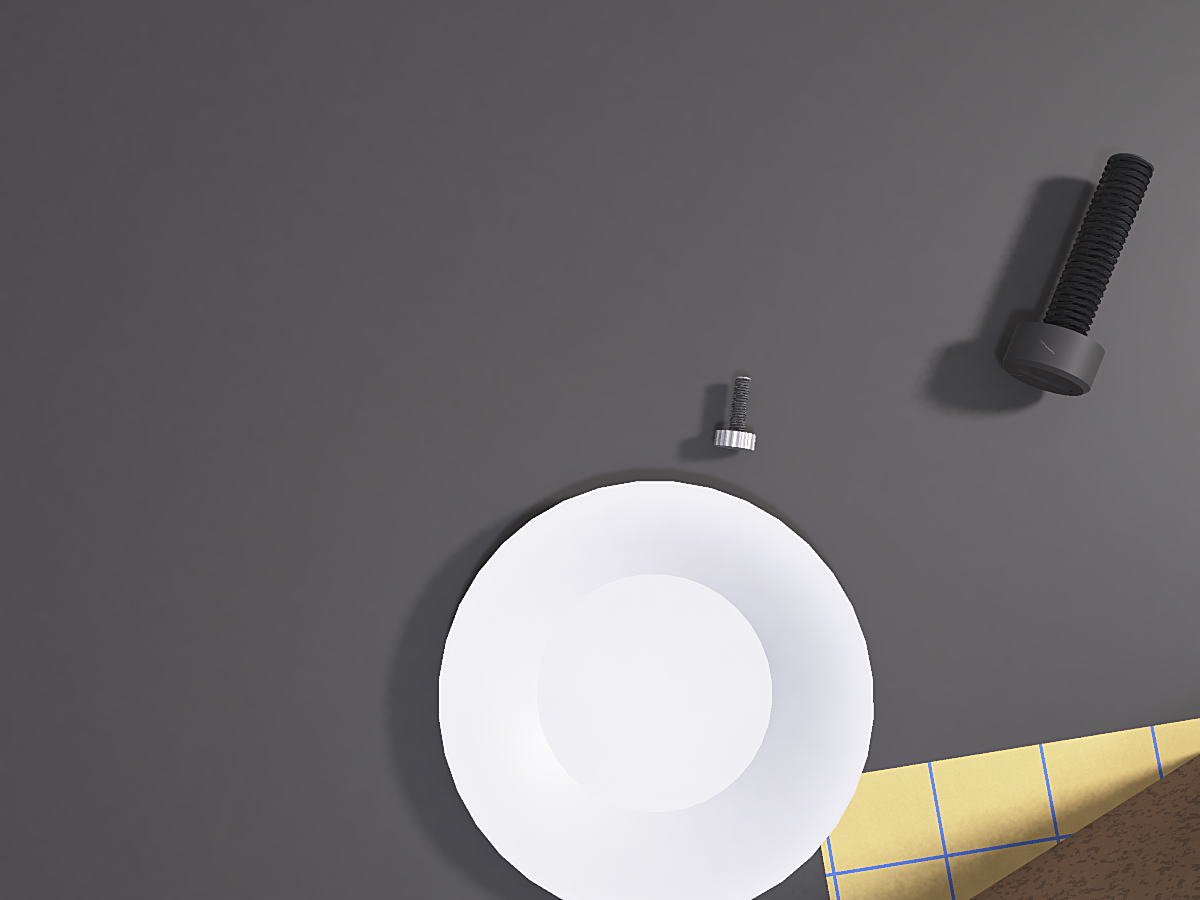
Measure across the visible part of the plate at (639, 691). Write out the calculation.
Physical span ≈ 14.9 cm
Edge pixels: (439, 691), (872, 691)
Span in pixels = 872 - 439 = 433 px
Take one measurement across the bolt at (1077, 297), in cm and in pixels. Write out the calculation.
Physical span ≈ 8.7 cm
Edge pixels: (1041, 388), (1135, 155)
Span in pixels = √((1135 - 1041)² + (388 - 155)²) = 251 px
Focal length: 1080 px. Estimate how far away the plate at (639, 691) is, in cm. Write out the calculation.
Distance = focal length × physical span / span in pixels = 1080 × 14.9 / 433 = 37.2 cm
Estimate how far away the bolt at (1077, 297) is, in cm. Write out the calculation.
Distance = focal length × physical span / span in pixels = 1080 × 8.7 / 251 = 37.4 cm
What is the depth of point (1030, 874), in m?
0.373
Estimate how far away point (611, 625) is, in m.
0.384
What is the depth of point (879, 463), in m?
0.391
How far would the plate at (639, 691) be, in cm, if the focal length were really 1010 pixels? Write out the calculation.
Distance = focal length × physical span / span in pixels = 1010 × 14.9 / 433 = 34.8 cm
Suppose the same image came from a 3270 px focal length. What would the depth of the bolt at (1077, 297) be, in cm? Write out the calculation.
Distance = focal length × physical span / span in pixels = 3270 × 8.7 / 251 = 113.3 cm
